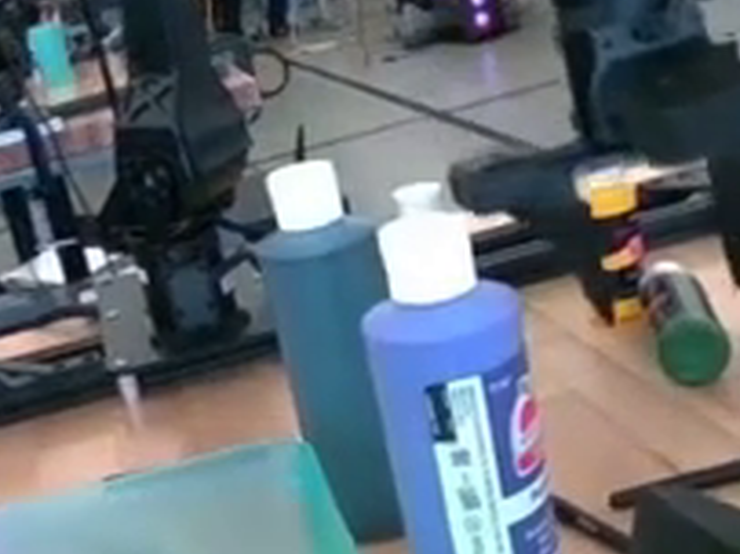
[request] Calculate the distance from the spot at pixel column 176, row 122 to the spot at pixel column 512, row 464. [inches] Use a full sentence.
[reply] A straight line from the spot at pixel column 176, row 122 to the spot at pixel column 512, row 464 would be 15.0 inches long.
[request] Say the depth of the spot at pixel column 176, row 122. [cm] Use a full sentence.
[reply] The spot at pixel column 176, row 122 sits 69.4 centimeters from the camera.
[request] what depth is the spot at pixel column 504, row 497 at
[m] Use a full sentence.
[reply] The depth of the spot at pixel column 504, row 497 is 0.383 meters.
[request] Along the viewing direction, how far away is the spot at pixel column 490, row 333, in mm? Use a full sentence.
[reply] In camera coordinates, the spot at pixel column 490, row 333 has a depth of 371 millimeters.
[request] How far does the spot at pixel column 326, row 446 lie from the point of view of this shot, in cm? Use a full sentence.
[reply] Seen from the camera, the spot at pixel column 326, row 446 lies at a depth of 50.6 centimeters.
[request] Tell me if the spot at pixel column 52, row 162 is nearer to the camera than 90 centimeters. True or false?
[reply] False.
